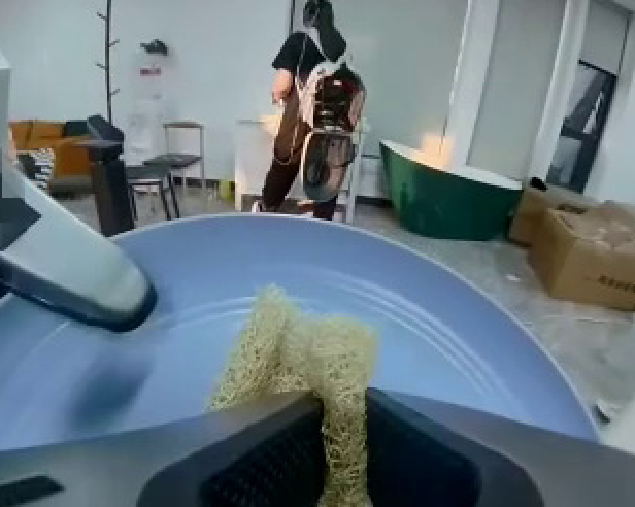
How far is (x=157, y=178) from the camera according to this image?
188.2 centimetres

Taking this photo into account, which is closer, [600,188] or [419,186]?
[419,186]

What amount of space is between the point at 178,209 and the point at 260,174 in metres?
0.725

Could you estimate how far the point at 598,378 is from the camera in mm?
1128

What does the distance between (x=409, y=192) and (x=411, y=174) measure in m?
0.157

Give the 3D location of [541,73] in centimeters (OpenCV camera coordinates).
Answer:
(205.8, -168.1, 221.3)

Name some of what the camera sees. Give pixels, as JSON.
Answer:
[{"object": "plate", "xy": [485, 318]}, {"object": "scrubber", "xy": [343, 417]}]

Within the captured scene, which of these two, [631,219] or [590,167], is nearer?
[631,219]

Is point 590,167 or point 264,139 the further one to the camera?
point 590,167

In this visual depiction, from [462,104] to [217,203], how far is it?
91.19 inches

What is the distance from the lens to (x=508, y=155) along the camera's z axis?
2.606 m

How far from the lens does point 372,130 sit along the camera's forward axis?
2659mm

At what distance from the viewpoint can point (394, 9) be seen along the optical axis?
214.8cm

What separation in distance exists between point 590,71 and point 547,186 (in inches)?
60.81

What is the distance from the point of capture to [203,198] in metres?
2.697

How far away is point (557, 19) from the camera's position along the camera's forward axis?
1.951 metres

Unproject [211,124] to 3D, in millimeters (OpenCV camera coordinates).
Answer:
(-956, -1130, 2599)

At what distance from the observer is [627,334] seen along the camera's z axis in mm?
1376
